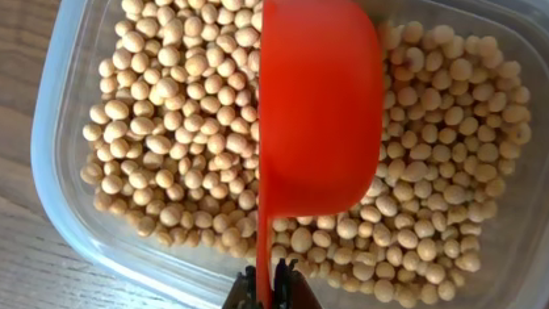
The camera is separated from the red scoop @ (319, 107) by 0.092 meters.
In the depth comparison of the spot at (346, 245) and the spot at (67, 33), the closer one is the spot at (67, 33).
The depth of the spot at (482, 70) is 0.138 meters.
Between the spot at (134, 165) and the spot at (516, 23), the one closer to the camera is the spot at (516, 23).
distance from the red scoop @ (319, 107) to the spot at (346, 245) is roughly 0.077 meters
From the viewpoint of this photo, the spot at (202, 17) is 0.140 meters away.
From the viewpoint of this photo, the spot at (93, 165) is 0.139 meters away.
